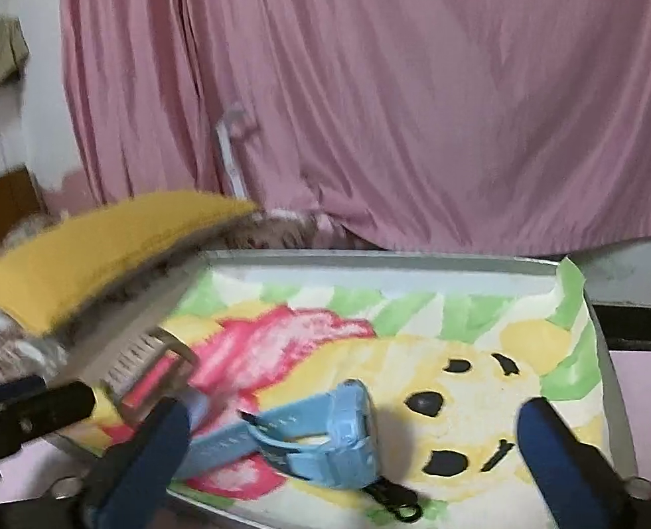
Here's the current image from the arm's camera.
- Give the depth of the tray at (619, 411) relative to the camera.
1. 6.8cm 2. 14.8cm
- 2.
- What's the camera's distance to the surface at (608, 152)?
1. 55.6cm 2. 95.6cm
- 2.
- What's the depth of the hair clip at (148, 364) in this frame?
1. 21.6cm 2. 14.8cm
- 1.
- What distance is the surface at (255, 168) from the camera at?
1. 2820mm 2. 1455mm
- 2.
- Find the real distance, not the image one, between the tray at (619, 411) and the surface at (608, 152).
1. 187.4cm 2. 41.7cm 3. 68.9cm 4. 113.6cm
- 4.
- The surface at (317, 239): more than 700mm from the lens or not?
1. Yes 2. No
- 1.
